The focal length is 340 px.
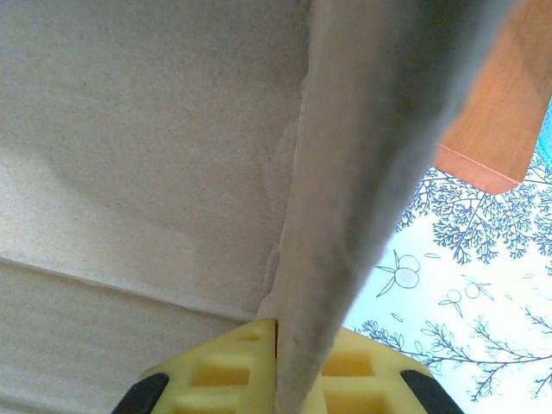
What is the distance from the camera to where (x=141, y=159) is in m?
0.148

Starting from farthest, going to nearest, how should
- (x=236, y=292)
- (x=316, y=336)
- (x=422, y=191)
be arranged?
1. (x=422, y=191)
2. (x=236, y=292)
3. (x=316, y=336)

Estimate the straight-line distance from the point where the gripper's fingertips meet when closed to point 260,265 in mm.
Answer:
46

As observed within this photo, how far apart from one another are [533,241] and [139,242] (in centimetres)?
18.1

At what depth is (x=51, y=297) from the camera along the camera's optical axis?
140mm

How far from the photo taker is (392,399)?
56mm

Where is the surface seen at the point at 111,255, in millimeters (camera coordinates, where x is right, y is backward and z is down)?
(-72, -144, 21)

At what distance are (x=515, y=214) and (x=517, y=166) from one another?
0.088 ft

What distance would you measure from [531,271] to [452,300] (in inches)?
1.65

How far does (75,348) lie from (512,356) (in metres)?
0.185

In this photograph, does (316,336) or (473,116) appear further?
(473,116)

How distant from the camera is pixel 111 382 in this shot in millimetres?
134

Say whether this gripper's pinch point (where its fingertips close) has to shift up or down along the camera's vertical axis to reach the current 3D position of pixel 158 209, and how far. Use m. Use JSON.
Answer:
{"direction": "up", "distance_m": 0.035}

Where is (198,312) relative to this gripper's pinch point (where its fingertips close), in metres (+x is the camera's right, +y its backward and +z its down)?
(-0.034, -0.046, 0.008)

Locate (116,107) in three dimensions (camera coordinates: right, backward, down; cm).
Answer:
(-7.4, -15.2, -4.5)

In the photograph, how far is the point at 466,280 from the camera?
150 mm

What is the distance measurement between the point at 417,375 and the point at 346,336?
0.019 m

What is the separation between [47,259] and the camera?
0.467 ft

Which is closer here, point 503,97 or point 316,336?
point 316,336

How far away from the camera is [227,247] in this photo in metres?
0.141

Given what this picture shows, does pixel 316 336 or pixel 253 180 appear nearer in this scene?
pixel 316 336

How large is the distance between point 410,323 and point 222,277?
3.27 inches

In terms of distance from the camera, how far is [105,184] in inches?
5.82

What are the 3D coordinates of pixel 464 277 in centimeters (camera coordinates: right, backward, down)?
(8.4, -15.1, 3.2)

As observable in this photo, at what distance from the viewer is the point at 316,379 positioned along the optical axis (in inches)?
2.41

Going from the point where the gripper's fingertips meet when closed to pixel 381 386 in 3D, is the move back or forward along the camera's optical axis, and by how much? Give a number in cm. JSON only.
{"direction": "back", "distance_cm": 3.5}

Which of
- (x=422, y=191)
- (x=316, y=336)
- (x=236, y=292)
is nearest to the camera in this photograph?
(x=316, y=336)
